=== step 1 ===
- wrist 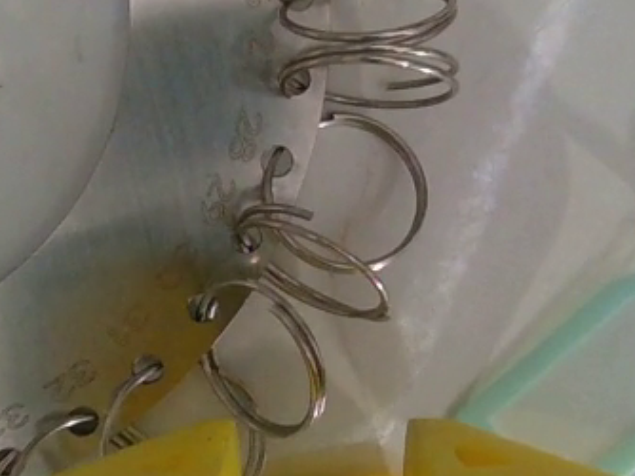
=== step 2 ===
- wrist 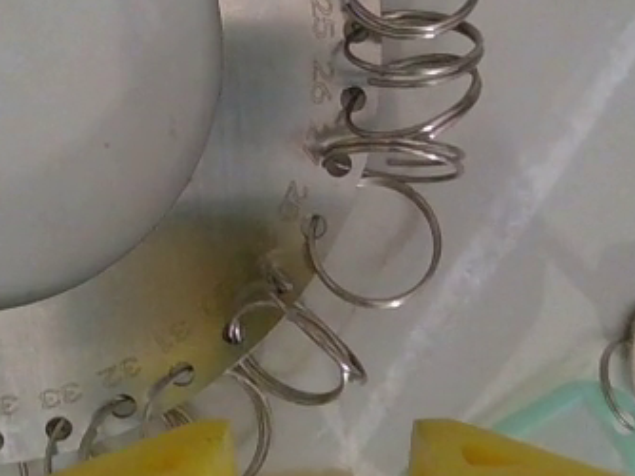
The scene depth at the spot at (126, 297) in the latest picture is 5.1 inches.
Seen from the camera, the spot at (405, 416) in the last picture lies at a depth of 5.6 inches.
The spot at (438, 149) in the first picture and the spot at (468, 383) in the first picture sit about 1.5 inches from each other.
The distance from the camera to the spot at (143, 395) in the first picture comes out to 4.3 inches.
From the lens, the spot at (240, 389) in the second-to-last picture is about 4.4 inches away.
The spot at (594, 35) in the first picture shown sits 4.4 inches from the camera.
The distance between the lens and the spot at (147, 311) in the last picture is 5.2 inches.
